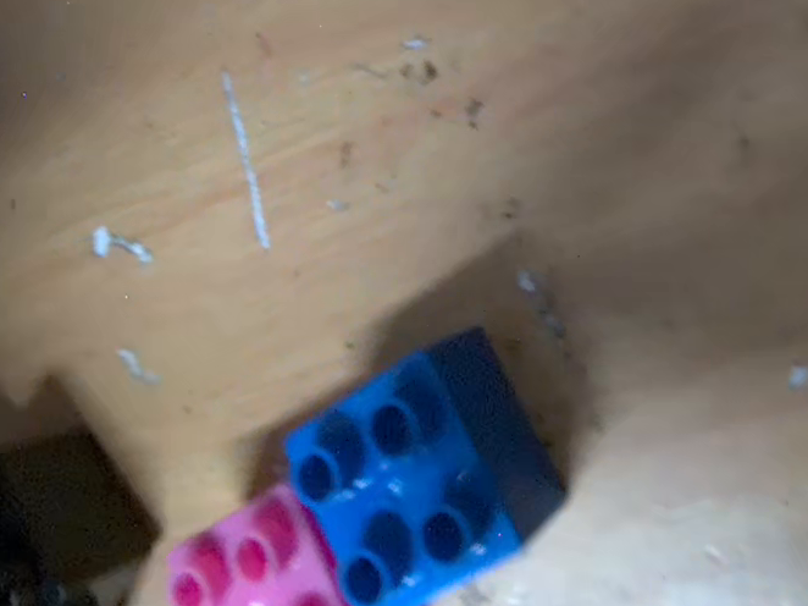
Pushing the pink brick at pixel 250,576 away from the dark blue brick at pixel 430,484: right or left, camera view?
left
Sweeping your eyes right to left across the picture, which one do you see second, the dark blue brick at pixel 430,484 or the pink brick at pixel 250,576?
the pink brick
